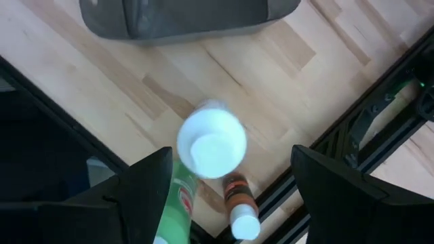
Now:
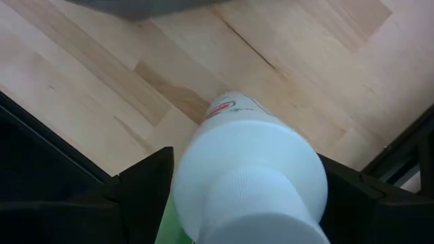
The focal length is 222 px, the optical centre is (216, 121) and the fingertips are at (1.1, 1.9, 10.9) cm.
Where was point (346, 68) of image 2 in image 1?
[287, 88]
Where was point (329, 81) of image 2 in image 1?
[277, 96]
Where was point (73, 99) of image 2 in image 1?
[94, 98]
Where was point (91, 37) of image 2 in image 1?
[112, 55]
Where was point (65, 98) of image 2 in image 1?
[88, 96]
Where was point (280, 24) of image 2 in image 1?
[244, 56]
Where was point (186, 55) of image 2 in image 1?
[180, 72]
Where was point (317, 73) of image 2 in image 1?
[268, 90]
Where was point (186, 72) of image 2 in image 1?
[179, 84]
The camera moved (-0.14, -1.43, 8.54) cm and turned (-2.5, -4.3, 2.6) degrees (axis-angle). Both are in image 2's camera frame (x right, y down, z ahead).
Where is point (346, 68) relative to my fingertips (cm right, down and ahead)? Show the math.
Match in image 1: (287, 88)
Lens distortion: small
Corrected for the turn = (287, 88) rotated by (2.5, 4.3, -2.6) degrees = (305, 73)
Disparity in x = 305 - 346 = -41 px
Pixels from centre = 305 - 216 = 89 px
Depth = (focal length × move right - pixels from centre × move ahead) / disparity = (222 × (-0.14) - 89 × 8.54) / (-41) = (-31.08 - 760.06) / (-41) = -791.14 / (-41) = 19.3 cm
Right of the camera ≈ 11.5 cm
Down from the camera ≈ -4.7 cm
From the fingertips = (right, down, depth) - fingertips = (11.5, -4.7, 19.3) - (1.1, 1.9, 10.9) = (10.4, -6.6, 8.4) cm
Between the fingers? no
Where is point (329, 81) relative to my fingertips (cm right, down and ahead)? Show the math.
Match in image 1: (277, 96)
Lens distortion: small
Corrected for the turn = (277, 96) rotated by (2.5, 4.3, -2.6) degrees = (294, 82)
Disparity in x = 294 - 329 = -35 px
Pixels from centre = 294 - 216 = 78 px
Depth = (focal length × move right - pixels from centre × move ahead) / disparity = (222 × (-0.14) - 78 × 8.54) / (-35) = (-31.08 - 666.12) / (-35) = -697.2 / (-35) = 19.9 cm
Right of the camera ≈ 10.3 cm
Down from the camera ≈ -3.6 cm
From the fingertips = (right, down, depth) - fingertips = (10.3, -3.6, 19.9) - (1.1, 1.9, 10.9) = (9.2, -5.5, 9.0) cm
Between the fingers? no
